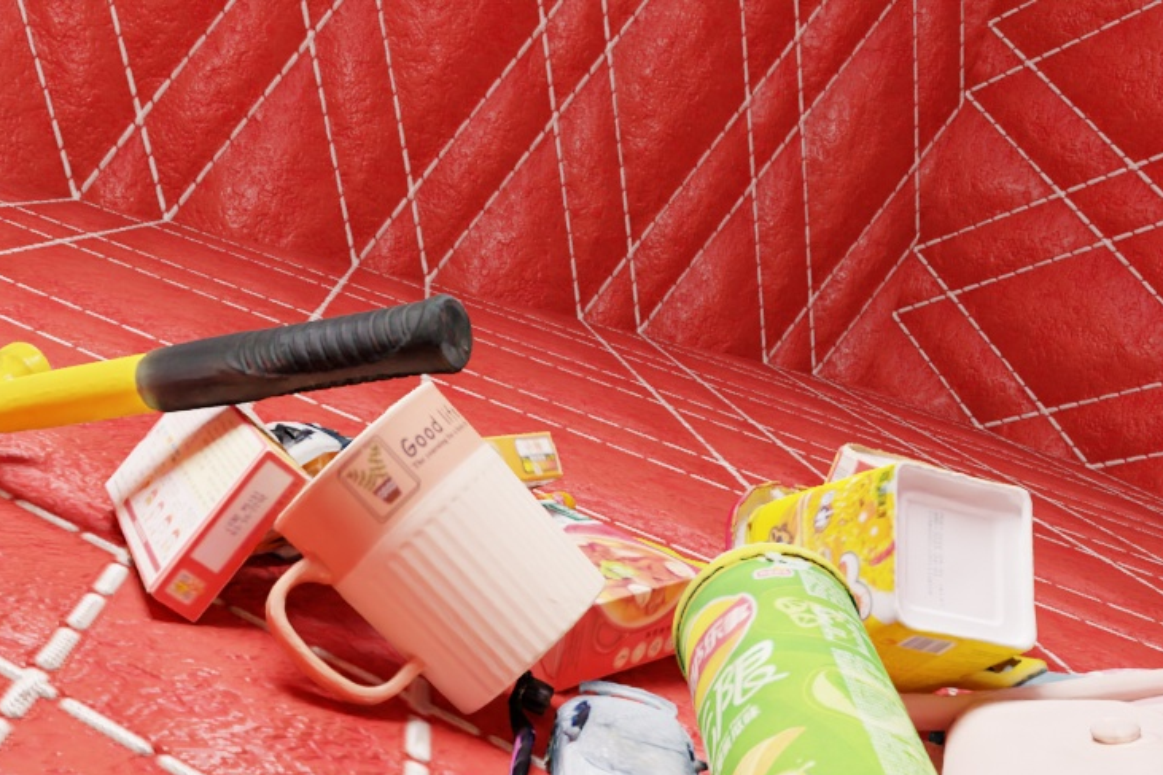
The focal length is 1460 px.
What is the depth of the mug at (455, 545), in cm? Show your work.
Edge pixels: (319, 472), (513, 685)
True span ≈ 11.2 cm
Apparent span = √((513 − 319)² + (685 − 472)²) = 288 px
Depth = focal length × true span / apparent span = 1460 × 11.2 / 288 = 56.8 cm
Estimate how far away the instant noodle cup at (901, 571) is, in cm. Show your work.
Edge pixels: (731, 542), (1033, 542)
True span ≈ 13.9 cm
Apparent span = 1033 − 731 = 302 px
Depth = focal length × true span / apparent span = 1460 × 13.9 / 302 = 67.2 cm
